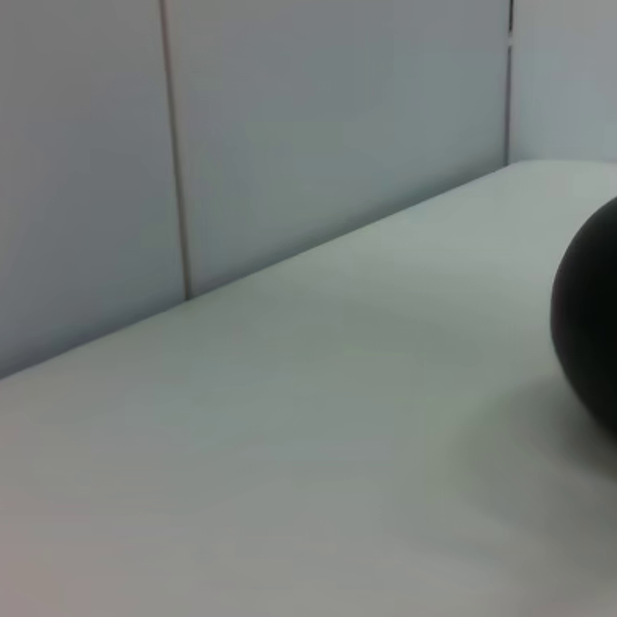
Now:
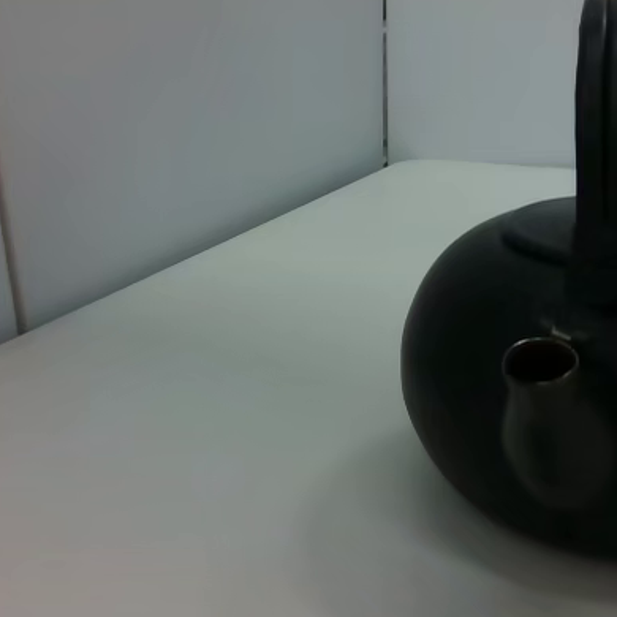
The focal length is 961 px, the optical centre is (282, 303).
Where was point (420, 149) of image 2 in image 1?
[540, 150]
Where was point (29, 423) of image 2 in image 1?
[210, 365]
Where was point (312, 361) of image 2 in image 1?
[454, 325]
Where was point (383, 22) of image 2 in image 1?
[508, 34]
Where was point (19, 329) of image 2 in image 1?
[188, 294]
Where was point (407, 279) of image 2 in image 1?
[537, 261]
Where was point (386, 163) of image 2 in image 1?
[508, 163]
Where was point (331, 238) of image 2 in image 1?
[461, 226]
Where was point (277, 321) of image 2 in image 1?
[419, 293]
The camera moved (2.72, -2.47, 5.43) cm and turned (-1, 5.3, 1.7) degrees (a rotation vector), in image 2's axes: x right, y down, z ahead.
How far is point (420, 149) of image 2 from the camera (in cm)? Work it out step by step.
Match in image 1: (540, 150)
Lens distortion: small
Corrected for the turn = (540, 150) rotated by (1, -5.3, -1.7) degrees = (443, 130)
Shift in x = 443 - 420 = 23 px
Pixels from centre = 443 - 282 = 161 px
Depth = (focal length * move right - pixels from centre * move ahead) / shift = (961 * 2.72 - 161 * 5.43) / 23 = (2613.92 - 874.23) / 23 = 1739.69 / 23 = 75.6 cm
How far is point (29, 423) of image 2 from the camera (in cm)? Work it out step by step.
Match in image 1: (210, 365)
Lens distortion: small
Corrected for the turn = (210, 365) rotated by (1, -5.3, -1.7) degrees = (122, 352)
Shift in x = 122 - 29 = 93 px
Pixels from centre = 122 - 282 = -160 px
Depth = (focal length * move right - pixels from centre * move ahead) / shift = (961 * 2.72 - (-160) * 5.43) / 93 = (2613.92 - (-868.8)) / 93 = 3482.72 / 93 = 37.4 cm
